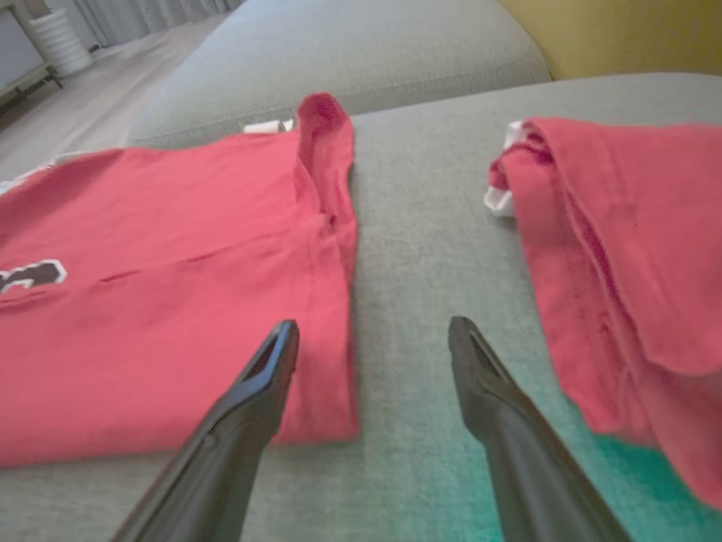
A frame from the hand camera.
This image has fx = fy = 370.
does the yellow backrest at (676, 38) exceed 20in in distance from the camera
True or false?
False.
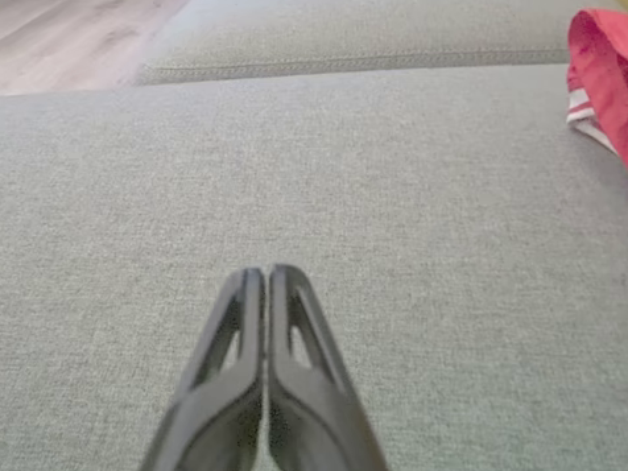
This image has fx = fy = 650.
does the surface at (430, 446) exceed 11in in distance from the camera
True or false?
False.
